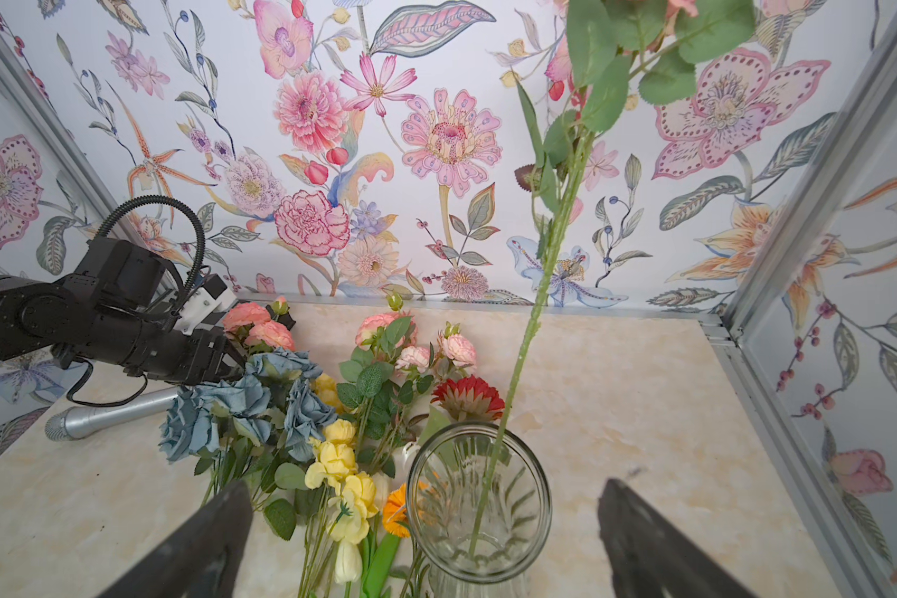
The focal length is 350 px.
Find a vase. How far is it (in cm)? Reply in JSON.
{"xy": [437, 522], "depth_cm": 25.8}
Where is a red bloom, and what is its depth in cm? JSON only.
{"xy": [469, 399], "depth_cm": 47.1}
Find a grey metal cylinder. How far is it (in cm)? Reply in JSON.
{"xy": [75, 423], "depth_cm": 54.3}
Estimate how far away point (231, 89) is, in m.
0.548
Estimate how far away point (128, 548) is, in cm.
44.8
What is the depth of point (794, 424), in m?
0.511
